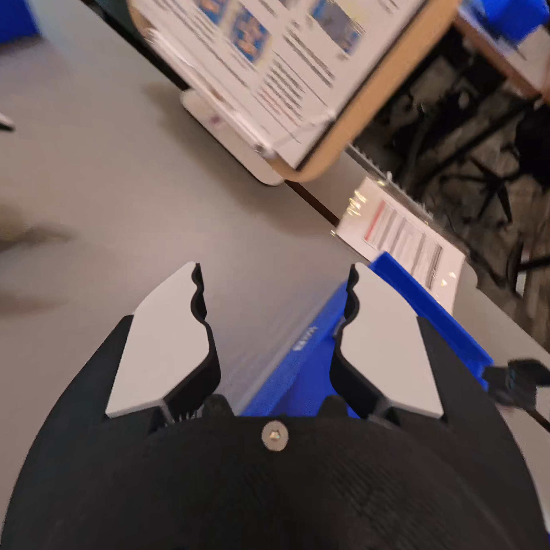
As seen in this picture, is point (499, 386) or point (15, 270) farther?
point (499, 386)

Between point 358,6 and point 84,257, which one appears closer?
point 358,6

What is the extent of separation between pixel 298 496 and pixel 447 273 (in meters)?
0.572

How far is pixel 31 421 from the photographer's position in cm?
23.0

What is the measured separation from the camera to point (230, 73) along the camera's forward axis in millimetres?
280

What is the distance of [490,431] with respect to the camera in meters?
0.054

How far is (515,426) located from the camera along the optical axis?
17.98 inches

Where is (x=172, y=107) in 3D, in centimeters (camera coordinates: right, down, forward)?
(-17.6, -28.5, 39.3)

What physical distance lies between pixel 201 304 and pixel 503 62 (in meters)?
1.567

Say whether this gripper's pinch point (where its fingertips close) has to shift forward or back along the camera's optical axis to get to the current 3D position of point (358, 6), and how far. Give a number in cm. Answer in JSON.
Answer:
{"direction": "forward", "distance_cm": 6.9}

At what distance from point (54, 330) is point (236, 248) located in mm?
234

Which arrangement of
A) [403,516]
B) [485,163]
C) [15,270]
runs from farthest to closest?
1. [485,163]
2. [15,270]
3. [403,516]

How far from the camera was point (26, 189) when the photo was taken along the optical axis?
0.289 m

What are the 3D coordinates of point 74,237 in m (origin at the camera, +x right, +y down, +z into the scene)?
(-0.251, -0.047, 0.290)

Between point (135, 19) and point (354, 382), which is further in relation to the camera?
point (135, 19)

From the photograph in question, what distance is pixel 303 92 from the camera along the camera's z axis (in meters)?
0.262

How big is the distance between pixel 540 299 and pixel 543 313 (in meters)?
0.112

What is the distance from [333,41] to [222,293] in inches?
12.17

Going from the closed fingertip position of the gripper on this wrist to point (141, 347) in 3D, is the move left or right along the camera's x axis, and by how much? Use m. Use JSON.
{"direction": "left", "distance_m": 0.043}

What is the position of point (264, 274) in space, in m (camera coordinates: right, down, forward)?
(-0.016, -0.001, 0.357)

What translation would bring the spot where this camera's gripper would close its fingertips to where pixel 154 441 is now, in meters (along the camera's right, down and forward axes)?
(-0.026, 0.043, -0.096)

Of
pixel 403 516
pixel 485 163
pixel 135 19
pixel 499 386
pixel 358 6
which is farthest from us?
pixel 485 163

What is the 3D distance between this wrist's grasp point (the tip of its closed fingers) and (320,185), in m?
0.358

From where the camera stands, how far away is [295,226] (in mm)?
403

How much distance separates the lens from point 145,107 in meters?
0.376

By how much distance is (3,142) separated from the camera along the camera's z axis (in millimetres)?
296

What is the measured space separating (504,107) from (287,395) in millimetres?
3955
